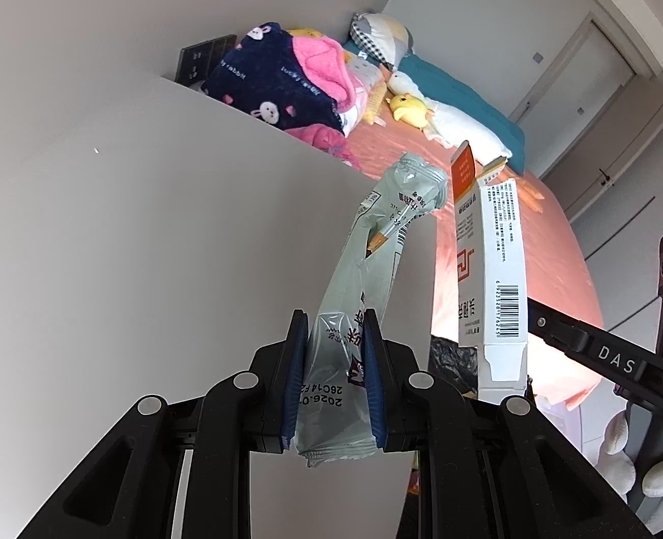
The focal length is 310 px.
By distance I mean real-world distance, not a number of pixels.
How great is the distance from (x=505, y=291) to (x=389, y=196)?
70mm

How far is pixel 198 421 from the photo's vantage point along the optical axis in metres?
0.07

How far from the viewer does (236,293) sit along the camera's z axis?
0.840ft

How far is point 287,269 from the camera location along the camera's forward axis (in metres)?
0.29

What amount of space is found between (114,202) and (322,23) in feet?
3.74

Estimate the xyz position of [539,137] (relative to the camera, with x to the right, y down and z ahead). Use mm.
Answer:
(2796, -1728, 3284)

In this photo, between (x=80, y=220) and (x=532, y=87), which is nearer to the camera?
(x=80, y=220)

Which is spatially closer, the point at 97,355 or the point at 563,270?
the point at 97,355

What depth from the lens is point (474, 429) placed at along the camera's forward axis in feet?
0.22

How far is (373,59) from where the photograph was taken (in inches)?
58.34

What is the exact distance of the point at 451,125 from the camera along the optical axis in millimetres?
1381

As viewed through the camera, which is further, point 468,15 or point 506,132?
point 468,15

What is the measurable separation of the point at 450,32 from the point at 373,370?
9.871 feet

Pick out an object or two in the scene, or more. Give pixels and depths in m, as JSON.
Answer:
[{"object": "pale grey-green snack wrapper", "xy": [365, 252], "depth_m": 0.129}]

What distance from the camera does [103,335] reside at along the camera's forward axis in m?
0.19

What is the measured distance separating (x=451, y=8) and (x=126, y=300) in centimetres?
299.9

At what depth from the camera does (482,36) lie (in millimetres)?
1958

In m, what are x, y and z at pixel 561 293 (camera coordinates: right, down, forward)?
(1.025, 0.121, 1.136)
